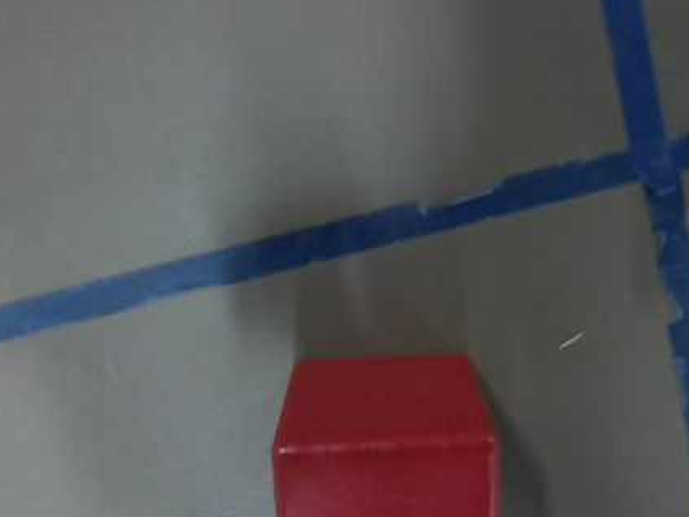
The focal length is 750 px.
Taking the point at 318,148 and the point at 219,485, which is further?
the point at 219,485

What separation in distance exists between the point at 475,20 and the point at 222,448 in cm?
13.4

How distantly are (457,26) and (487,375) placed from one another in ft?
0.305

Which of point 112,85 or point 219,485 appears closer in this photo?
point 112,85

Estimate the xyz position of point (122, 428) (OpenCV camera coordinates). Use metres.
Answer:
(-0.062, 0.048, 0.214)

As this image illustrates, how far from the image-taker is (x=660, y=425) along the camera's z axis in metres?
0.208

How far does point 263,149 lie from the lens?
193 mm

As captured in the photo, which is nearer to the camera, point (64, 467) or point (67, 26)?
point (67, 26)

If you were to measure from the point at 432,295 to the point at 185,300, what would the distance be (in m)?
0.066

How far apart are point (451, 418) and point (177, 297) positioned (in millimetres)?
81

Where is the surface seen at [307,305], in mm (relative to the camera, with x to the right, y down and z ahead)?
(-10, 13, 203)

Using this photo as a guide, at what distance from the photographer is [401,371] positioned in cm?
19.6

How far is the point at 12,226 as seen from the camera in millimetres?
200

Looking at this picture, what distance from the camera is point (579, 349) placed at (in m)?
0.204

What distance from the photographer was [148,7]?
0.609ft

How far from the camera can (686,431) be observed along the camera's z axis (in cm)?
20.9

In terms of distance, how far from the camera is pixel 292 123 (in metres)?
0.191

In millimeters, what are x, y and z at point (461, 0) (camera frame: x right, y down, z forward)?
(29, -63, 183)

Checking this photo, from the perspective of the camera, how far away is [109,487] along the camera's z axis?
0.219 m

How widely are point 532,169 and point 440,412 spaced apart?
2.64 inches

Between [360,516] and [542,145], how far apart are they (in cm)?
10.1
